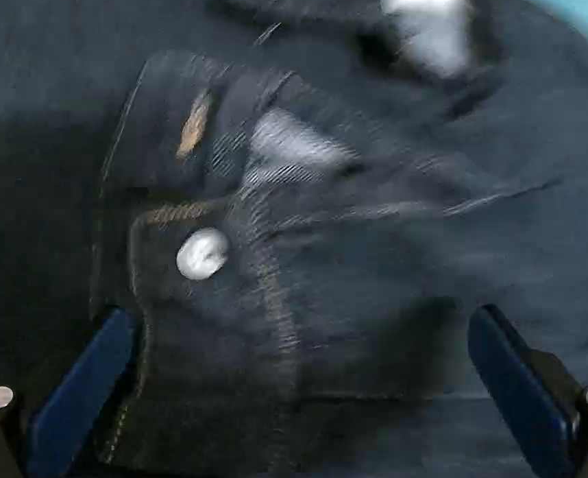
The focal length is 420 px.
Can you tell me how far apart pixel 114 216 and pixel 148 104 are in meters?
0.039

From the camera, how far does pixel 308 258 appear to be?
0.133 metres

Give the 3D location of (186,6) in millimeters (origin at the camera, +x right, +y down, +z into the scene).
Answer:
(-43, -90, 143)

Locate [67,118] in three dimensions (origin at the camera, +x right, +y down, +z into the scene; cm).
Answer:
(-7.9, -4.0, 12.8)

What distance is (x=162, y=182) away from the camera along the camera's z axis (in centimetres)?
12.8

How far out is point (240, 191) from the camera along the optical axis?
0.425ft

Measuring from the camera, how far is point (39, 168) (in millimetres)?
124

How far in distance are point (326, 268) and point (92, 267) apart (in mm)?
74

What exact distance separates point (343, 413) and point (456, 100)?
12.6 centimetres

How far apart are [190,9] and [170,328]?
11.7 centimetres

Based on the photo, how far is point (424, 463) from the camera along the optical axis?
0.126m

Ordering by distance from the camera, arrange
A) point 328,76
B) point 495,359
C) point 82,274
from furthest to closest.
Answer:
point 328,76 > point 82,274 > point 495,359

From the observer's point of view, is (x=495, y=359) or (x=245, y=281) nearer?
(x=495, y=359)

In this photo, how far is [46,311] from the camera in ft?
0.384

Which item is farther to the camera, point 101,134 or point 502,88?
point 502,88

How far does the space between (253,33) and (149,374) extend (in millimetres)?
125

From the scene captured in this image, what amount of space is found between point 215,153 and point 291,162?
24 mm

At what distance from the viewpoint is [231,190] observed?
0.423 ft

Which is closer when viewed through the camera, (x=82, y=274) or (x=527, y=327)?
(x=82, y=274)

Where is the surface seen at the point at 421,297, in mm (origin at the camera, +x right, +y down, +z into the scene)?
(43, 20, 139)

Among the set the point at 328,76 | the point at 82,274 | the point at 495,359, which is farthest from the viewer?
the point at 328,76

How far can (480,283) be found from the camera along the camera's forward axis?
0.145m

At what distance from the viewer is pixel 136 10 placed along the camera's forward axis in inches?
5.47
